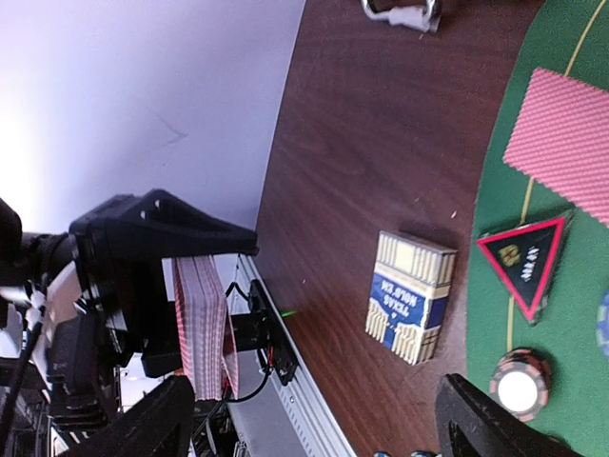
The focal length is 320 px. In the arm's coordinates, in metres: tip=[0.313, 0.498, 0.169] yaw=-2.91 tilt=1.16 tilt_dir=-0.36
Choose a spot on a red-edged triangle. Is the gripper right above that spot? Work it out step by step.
Red-edged triangle: at (523, 252)
Where the gripper would land: (528, 326)
Error right in the picture ≈ 0.002 m
Error up in the picture ≈ 0.045 m
Picture right, in the arm's axes = (cos(yaw), sin(yaw)) = (cos(-2.91), sin(-2.91)) = (-0.973, -0.230)
Picture up, in the arm's axes = (-sin(yaw), cos(yaw)) = (0.230, -0.973)
Move = error right × picture right + error up × picture up = 0.002 × (-0.973, -0.230) + 0.045 × (0.230, -0.973) = (0.008, -0.044) m
Target = tip + move = (0.313, 0.498) + (0.008, -0.044) = (0.321, 0.454) m
Distance to move = √(0.008² + (-0.044)²) = 0.045 m
Lined up (within 0.02 m)? 0.045 ≥ 0.02, so no
